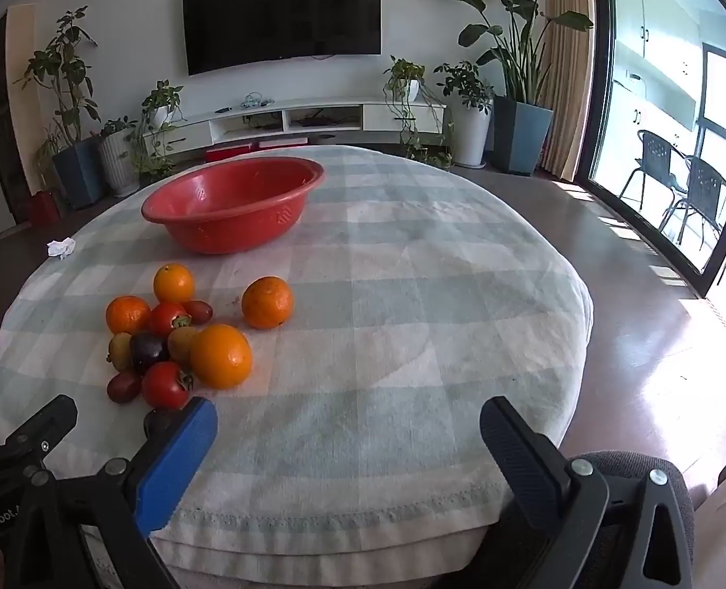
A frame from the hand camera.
Find the real distance, not the image one, between the spot at pixel (575, 200) and the spot at pixel (365, 279).
1. 183.6 in 2. 386.2 in 3. 87.2 in
3
Find the real distance, not the image one, between the spot at pixel (186, 73) and the spot at pixel (264, 341).
1. 195.3 in 2. 780.7 in 3. 97.7 in 4. 390.5 in
3
Find the real distance, not the image one, between the spot at pixel (514, 232) and the spot at pixel (211, 415).
1. 14.1 in 2. 9.7 in
1
The spot at pixel (264, 341) is how far from the camera?
1. 36.0 in 2. 8.4 in 3. 17.4 in
2
